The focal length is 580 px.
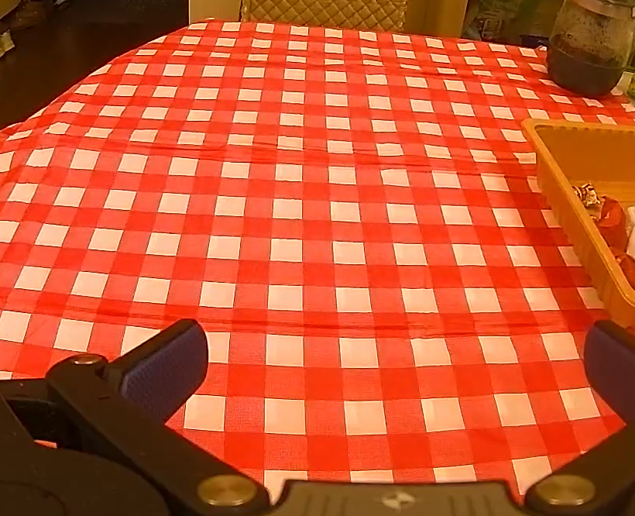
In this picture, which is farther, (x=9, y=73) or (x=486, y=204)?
(x=9, y=73)

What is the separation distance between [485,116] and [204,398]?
0.51 metres

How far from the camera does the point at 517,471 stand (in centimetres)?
36.0

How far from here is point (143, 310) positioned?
0.45m

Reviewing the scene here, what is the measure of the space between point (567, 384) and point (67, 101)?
640 mm

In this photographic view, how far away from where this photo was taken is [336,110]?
683mm

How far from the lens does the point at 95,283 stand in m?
0.46

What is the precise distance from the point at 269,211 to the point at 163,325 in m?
0.16

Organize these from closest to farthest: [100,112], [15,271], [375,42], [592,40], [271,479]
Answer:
[271,479]
[15,271]
[100,112]
[592,40]
[375,42]

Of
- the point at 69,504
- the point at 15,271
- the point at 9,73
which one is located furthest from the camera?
the point at 9,73

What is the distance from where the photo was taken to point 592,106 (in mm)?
754

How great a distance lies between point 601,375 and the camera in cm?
12.4

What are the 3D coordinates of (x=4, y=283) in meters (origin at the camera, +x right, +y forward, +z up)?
(-0.272, 0.449, -0.029)

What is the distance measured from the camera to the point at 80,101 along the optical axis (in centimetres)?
66.4

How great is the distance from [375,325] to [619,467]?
39.0cm

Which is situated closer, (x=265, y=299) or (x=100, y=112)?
(x=265, y=299)

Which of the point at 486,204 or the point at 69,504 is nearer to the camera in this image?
the point at 69,504

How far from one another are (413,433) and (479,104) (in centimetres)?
49.6

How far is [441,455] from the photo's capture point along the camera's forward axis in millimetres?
370

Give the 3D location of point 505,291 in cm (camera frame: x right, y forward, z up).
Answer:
(16.2, 48.6, -3.2)

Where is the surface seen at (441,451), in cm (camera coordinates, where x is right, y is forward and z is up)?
(8.1, 37.4, -13.4)

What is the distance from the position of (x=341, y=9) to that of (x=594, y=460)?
1.47m

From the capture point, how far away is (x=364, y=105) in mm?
697
